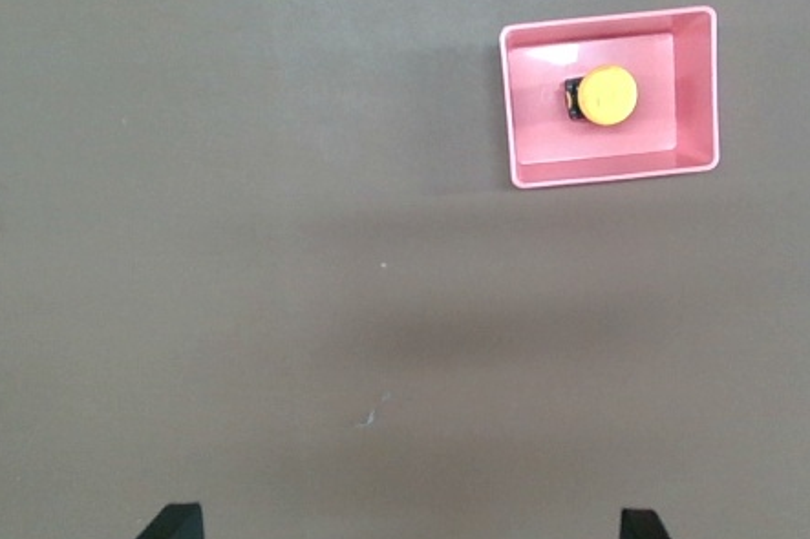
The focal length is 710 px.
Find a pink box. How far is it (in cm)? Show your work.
Position in the image: (666, 48)
Opposite edges: (506, 108), (716, 87)
Apparent size = √((716 - 506)² + (108 - 87)²) = 211 px
Actual size ≈ 15.4 cm
Distance = focal length · actual size / apparent size = 710 · 15.4 / 211 = 51.8 cm
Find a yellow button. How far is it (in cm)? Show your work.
Position in the image: (609, 94)
Opposite edges: (578, 95), (637, 95)
Apparent size = 637 - 578 = 59 px
Actual size ≈ 3.9 cm
Distance = focal length · actual size / apparent size = 710 · 3.9 / 59 = 46.9 cm
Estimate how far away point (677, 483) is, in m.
0.624
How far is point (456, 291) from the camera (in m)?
0.582
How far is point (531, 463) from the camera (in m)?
0.618
